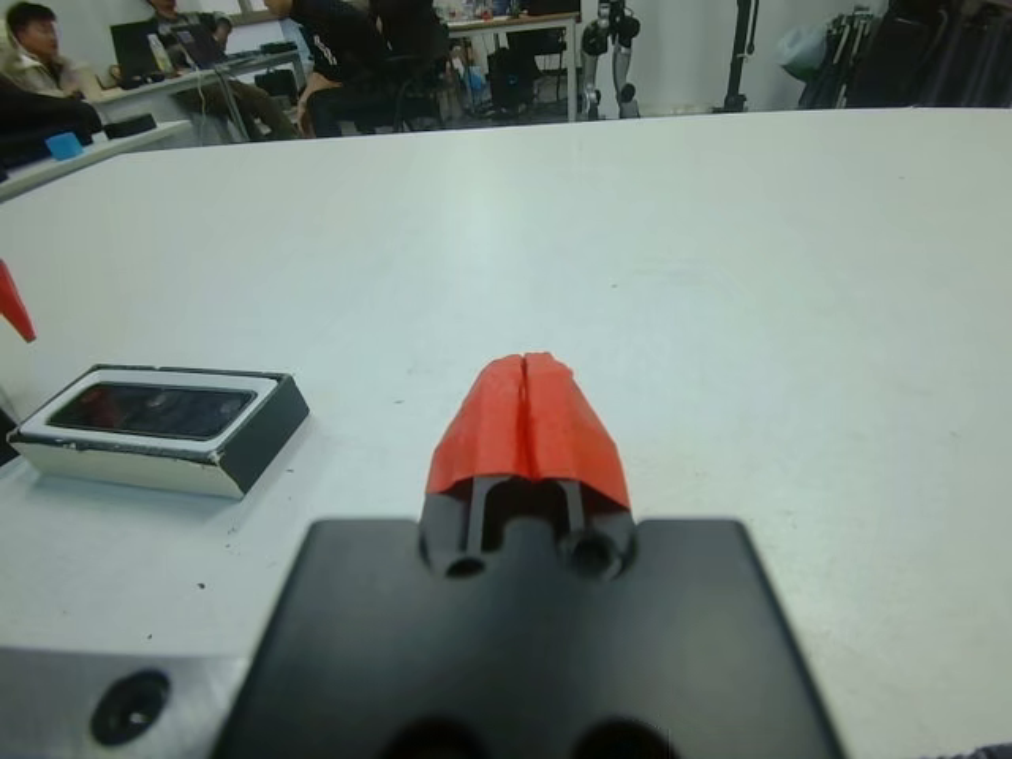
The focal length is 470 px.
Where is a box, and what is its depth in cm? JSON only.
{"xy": [195, 430], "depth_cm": 16.9}
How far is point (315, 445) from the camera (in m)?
0.187
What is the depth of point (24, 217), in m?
0.511
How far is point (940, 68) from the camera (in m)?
1.388
